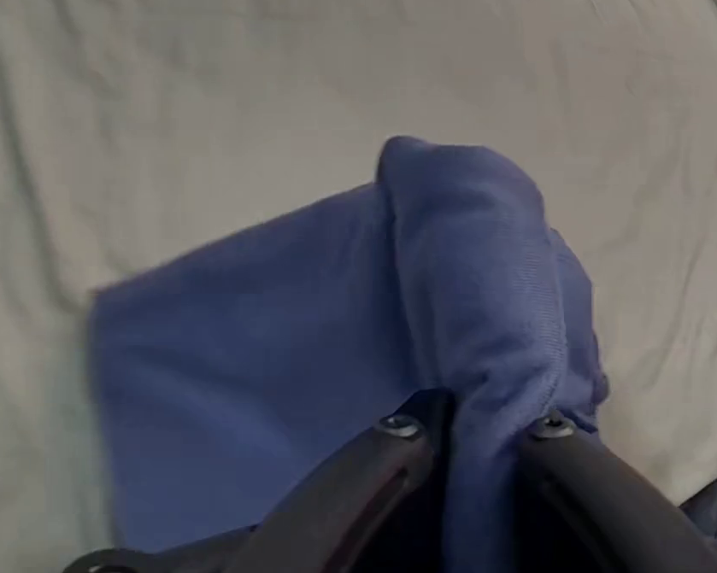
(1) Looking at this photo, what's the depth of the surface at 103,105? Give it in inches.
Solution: 10
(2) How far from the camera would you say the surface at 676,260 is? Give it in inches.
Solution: 12
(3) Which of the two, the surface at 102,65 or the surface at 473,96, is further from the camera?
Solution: surface at 473,96
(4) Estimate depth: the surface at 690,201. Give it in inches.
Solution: 13
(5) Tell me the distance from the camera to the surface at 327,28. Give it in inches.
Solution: 11
